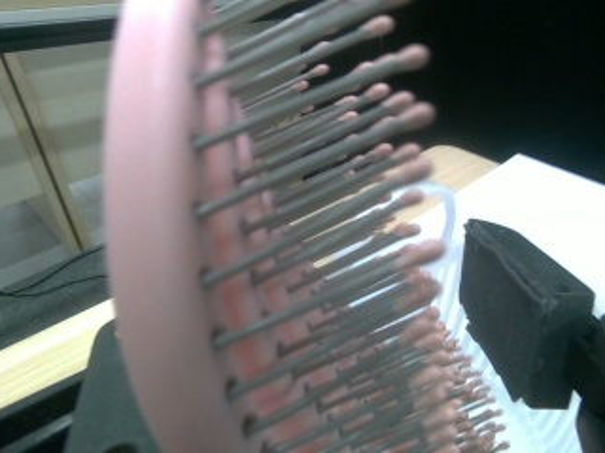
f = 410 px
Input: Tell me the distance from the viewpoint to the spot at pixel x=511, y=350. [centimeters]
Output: About 8.0 centimeters.
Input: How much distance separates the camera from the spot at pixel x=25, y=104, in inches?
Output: Approximately 42.3 inches.
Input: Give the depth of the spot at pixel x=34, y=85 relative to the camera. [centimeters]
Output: 106.9 centimeters, roughly.
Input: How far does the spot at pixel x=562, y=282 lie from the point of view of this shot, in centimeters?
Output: Approximately 7.3 centimeters.
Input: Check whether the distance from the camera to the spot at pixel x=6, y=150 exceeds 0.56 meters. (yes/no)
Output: Yes.
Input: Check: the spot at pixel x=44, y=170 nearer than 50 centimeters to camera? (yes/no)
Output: No.
